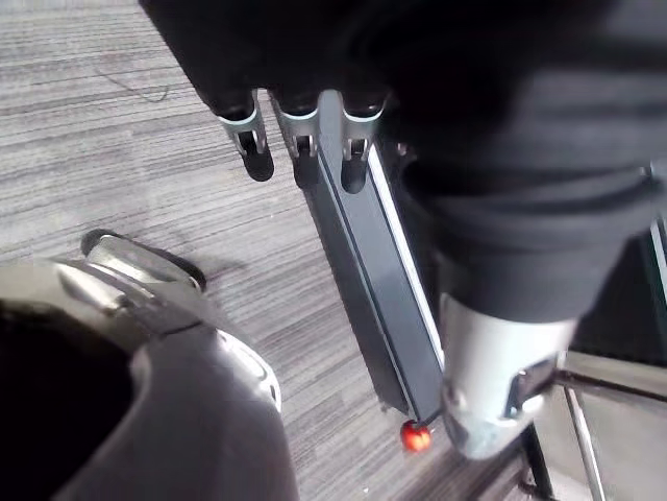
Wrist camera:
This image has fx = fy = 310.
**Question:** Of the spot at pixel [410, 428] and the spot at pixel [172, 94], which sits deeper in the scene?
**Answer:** The spot at pixel [410, 428].

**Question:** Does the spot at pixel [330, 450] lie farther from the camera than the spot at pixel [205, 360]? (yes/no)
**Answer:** Yes.

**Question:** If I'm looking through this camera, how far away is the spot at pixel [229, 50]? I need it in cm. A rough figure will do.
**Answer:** About 8cm.

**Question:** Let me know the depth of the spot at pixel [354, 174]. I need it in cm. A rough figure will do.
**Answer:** About 16cm.

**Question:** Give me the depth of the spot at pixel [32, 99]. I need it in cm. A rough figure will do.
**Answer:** About 47cm.

